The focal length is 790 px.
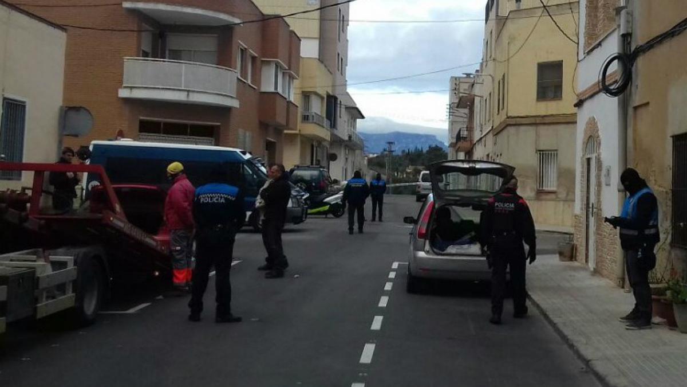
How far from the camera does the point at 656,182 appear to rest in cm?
1138

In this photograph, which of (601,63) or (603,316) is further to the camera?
(601,63)

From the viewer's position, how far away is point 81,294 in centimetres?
861

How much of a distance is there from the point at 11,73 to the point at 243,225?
25.9 ft

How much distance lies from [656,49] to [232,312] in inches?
279

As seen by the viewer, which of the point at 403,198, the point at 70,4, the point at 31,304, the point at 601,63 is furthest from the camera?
the point at 403,198

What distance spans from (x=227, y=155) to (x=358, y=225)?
448cm

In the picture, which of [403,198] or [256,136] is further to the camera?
[403,198]

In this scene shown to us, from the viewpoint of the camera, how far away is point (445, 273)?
37.9 ft

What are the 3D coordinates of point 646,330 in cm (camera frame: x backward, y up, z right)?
(-911, -158, 350)

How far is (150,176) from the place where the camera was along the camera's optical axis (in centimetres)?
2041

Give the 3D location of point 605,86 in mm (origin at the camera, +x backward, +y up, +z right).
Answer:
(-13195, 1792, 4393)

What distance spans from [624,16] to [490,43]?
2759 centimetres

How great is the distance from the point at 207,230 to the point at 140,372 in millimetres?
2630

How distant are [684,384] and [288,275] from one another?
7.82 metres

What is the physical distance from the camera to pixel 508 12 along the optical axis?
3075 centimetres

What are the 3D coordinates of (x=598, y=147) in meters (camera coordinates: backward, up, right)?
(-14.62, 0.85, 4.73)

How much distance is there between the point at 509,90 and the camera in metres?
29.7

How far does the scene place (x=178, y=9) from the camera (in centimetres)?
2834

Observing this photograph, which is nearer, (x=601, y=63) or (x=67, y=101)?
(x=601, y=63)

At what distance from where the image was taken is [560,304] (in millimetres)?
11039

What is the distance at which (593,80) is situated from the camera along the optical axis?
49.3 feet

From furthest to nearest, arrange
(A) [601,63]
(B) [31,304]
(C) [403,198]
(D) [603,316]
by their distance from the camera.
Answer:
(C) [403,198] → (A) [601,63] → (D) [603,316] → (B) [31,304]
